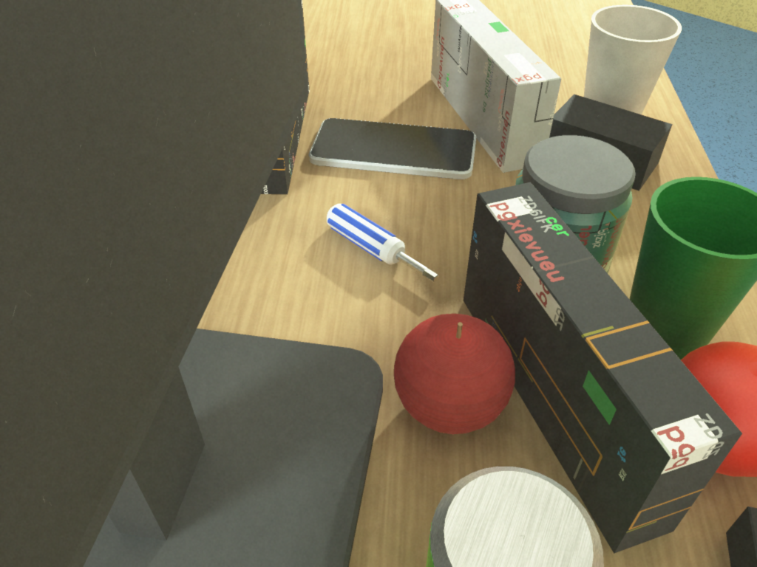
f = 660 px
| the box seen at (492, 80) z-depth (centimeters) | 54.6 |
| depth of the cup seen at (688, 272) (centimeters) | 35.8 |
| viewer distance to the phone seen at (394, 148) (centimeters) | 57.7 |
